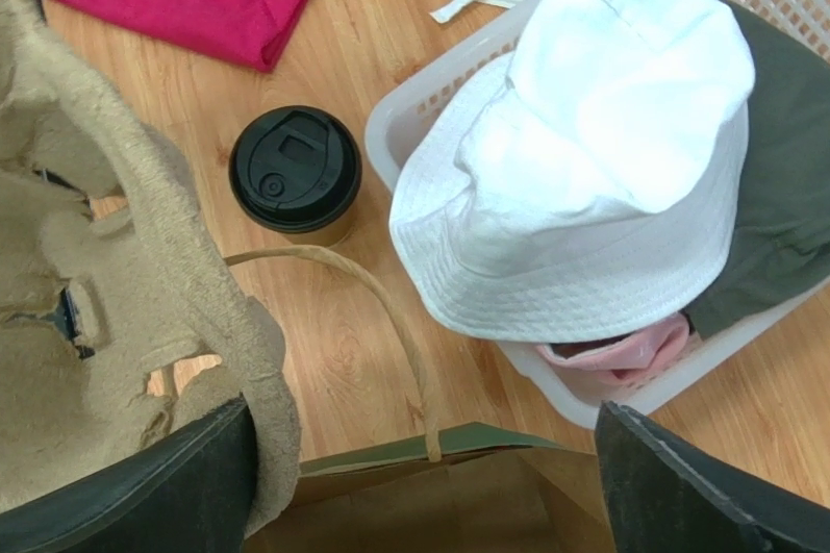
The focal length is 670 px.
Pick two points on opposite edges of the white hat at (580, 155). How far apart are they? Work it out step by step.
Actual size ≈ 19.7 cm
Edge pixels: (429, 132), (737, 180)
Apparent size = sqrt((737 - 429)^2 + (180 - 132)^2) = 312 px
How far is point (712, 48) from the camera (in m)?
0.357
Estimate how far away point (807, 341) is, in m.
0.518
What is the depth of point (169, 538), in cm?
9.8
